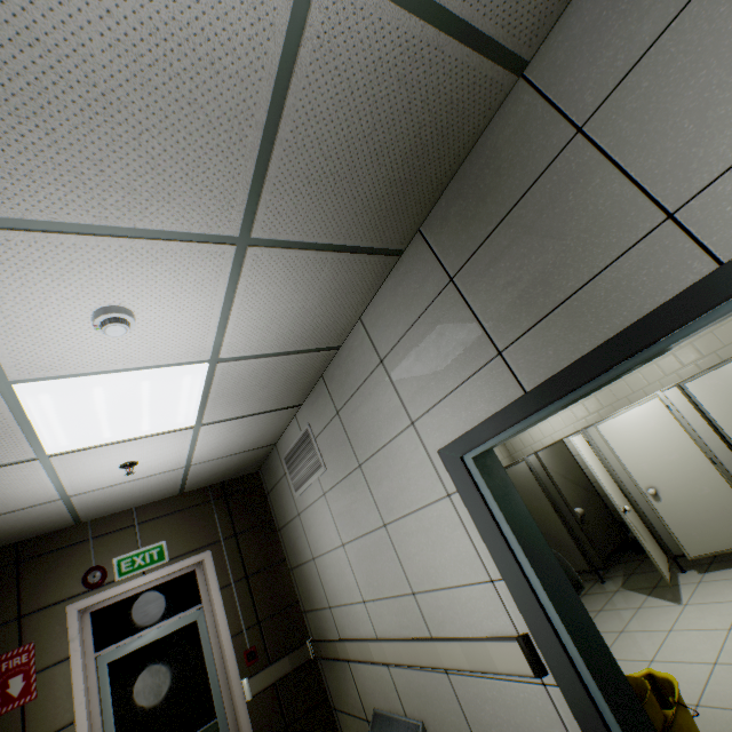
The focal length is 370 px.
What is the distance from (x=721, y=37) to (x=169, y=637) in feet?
18.9

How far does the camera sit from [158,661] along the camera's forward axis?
379cm

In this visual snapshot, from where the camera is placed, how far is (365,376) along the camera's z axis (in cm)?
277

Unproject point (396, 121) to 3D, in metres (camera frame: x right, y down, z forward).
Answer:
(0.12, -0.99, 1.49)

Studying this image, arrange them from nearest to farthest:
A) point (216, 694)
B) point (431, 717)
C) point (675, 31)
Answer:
point (675, 31) → point (431, 717) → point (216, 694)

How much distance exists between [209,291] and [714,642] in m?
4.79

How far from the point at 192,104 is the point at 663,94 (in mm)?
1525

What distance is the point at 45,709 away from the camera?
3.20 m

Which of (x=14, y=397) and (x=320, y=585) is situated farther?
(x=320, y=585)

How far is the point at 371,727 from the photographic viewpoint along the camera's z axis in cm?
314

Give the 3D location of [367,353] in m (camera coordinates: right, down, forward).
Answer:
(0.01, -0.09, 2.71)

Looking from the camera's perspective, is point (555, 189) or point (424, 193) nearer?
point (555, 189)

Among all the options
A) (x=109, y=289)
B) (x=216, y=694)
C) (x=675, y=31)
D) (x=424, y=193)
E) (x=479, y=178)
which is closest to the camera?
(x=675, y=31)

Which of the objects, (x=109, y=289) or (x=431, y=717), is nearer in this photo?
(x=109, y=289)

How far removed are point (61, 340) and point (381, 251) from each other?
169 cm

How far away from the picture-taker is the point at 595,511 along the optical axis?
19.7ft

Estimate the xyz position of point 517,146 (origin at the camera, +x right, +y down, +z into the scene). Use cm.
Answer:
(67, -96, 161)

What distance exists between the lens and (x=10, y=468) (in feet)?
8.18

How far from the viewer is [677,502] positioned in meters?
4.35

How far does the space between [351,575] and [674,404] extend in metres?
4.18

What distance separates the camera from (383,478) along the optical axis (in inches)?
108

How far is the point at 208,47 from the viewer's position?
3.46 ft

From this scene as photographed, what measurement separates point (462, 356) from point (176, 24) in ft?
5.54
